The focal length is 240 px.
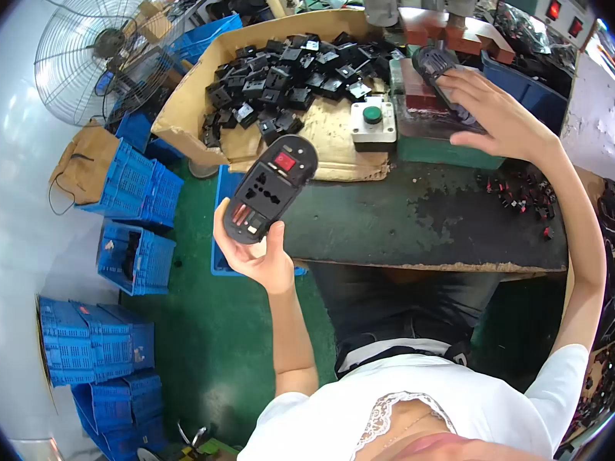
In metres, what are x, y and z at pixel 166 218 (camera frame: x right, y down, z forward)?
(-0.868, -0.072, 1.272)

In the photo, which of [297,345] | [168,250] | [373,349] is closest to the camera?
[297,345]

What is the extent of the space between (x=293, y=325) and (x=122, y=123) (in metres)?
1.554

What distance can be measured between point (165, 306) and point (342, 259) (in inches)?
57.29

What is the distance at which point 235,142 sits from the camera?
0.432 meters

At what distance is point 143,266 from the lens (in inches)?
43.25

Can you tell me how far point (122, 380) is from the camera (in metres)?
0.892

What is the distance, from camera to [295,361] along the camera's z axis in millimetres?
333

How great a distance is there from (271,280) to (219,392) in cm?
126.7

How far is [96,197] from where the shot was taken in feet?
2.648

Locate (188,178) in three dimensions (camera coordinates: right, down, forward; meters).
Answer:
(-0.797, -0.353, 1.417)

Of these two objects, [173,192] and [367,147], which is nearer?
[367,147]

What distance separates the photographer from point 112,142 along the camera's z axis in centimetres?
82.6

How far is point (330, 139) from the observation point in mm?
381

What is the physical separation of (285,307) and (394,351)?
0.221 meters

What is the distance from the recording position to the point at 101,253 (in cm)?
119.1

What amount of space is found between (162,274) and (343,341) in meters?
1.229

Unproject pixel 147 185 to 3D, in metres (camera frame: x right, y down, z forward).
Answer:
(-0.941, -0.268, 1.141)

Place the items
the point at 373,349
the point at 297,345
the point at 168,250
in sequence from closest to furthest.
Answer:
the point at 297,345 → the point at 373,349 → the point at 168,250

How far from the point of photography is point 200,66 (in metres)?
0.395

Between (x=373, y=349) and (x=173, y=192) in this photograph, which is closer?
(x=373, y=349)

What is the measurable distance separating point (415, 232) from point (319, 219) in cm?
14.5

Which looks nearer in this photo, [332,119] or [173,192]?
[332,119]
